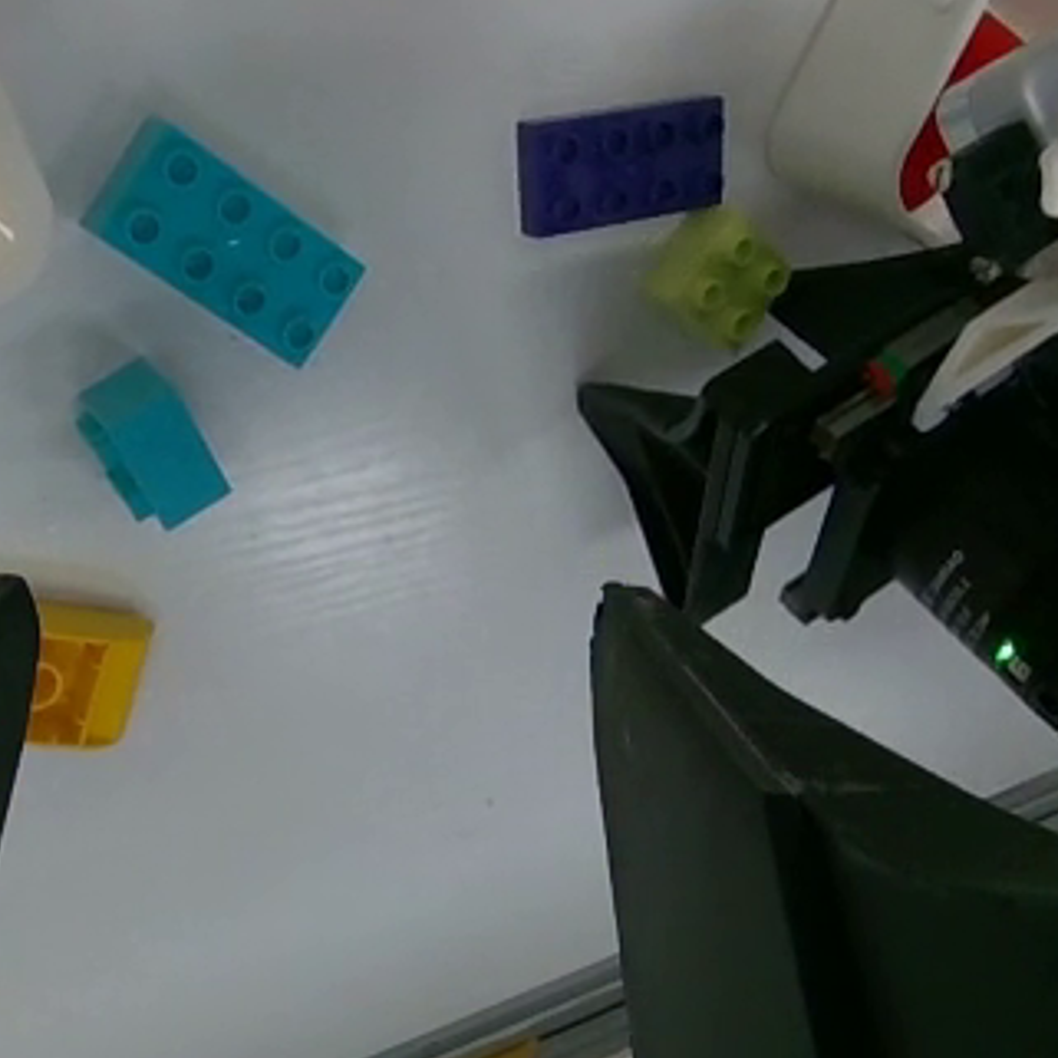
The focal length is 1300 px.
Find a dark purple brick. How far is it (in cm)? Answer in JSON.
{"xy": [594, 173], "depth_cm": 36.0}
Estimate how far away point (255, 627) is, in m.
0.370
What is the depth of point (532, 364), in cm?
38.1
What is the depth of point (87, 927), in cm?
37.8
